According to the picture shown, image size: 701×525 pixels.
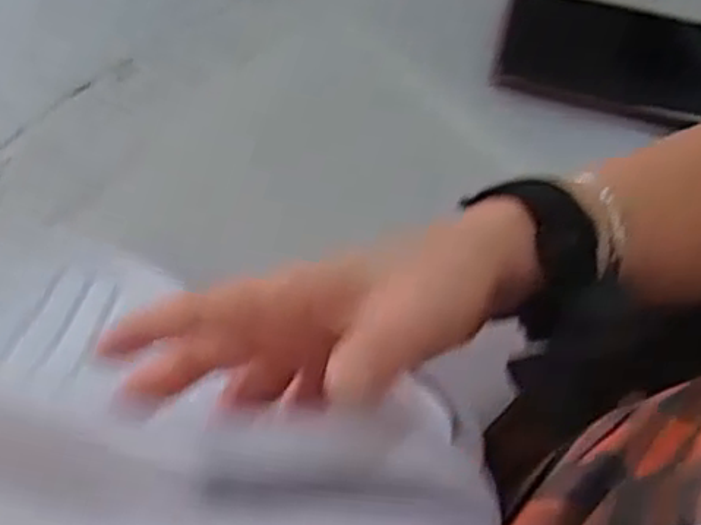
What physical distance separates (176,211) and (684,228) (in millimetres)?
316

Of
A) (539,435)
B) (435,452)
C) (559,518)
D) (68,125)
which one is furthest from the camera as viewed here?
(68,125)

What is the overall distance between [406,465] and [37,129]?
0.377 metres

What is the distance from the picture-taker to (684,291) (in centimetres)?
44.5

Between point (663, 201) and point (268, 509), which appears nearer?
point (268, 509)

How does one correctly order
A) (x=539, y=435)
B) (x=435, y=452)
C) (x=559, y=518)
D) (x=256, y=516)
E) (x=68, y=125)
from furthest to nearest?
(x=68, y=125) → (x=539, y=435) → (x=559, y=518) → (x=435, y=452) → (x=256, y=516)

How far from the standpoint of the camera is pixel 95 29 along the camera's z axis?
673mm

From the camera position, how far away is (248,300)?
352 mm

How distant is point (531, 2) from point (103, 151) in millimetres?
272

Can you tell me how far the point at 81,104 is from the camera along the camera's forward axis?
62.0 centimetres

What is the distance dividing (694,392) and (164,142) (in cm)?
35.4

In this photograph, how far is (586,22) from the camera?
59.4cm

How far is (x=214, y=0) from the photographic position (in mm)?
678

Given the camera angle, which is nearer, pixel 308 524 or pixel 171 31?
pixel 308 524

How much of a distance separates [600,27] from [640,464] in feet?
0.938

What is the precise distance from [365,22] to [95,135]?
18.9cm

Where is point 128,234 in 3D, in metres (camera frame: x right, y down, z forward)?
(-0.136, -0.017, 0.619)

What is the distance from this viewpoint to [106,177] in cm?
61.4

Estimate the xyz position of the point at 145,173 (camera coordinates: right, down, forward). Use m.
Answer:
(-0.125, -0.054, 0.620)

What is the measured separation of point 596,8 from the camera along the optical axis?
0.600 metres

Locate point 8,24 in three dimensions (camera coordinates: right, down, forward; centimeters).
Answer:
(-22.1, -15.4, 66.2)

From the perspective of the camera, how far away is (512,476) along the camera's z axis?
1.743ft

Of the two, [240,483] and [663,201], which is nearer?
[240,483]
